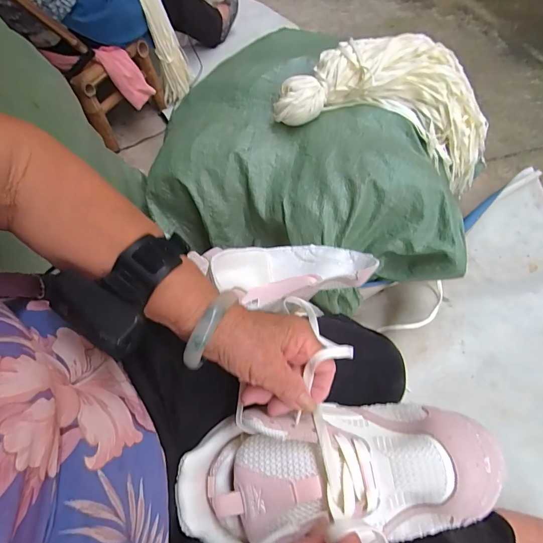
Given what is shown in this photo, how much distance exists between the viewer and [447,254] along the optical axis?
0.637m

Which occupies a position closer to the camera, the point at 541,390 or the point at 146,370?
the point at 146,370

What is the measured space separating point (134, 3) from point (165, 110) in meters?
0.310

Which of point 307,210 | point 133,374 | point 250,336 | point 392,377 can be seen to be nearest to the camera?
point 250,336

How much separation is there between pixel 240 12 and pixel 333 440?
75.15 inches

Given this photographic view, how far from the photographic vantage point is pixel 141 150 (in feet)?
4.090

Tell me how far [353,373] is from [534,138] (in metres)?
1.270

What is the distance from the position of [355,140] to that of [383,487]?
0.588m

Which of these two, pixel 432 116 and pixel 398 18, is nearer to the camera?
pixel 432 116

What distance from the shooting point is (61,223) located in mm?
256

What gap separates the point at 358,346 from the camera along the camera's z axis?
0.374 metres

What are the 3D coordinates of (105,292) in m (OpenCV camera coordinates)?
(-0.117, 0.015, 0.251)

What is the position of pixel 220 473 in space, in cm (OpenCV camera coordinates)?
(-4.3, 17.2, 30.4)

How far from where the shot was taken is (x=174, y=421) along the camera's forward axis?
0.310m

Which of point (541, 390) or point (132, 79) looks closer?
point (541, 390)

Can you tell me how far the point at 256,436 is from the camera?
0.985 ft

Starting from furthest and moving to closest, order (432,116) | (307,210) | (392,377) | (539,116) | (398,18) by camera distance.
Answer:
(398,18) > (539,116) > (432,116) > (307,210) > (392,377)

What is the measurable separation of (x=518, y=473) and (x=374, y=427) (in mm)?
541

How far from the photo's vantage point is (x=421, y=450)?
0.266 metres

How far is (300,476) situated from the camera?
0.276 metres

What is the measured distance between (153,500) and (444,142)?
787 millimetres

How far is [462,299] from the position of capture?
80.2cm

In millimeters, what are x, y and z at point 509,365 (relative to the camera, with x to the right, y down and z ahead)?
(505, 199, 758)
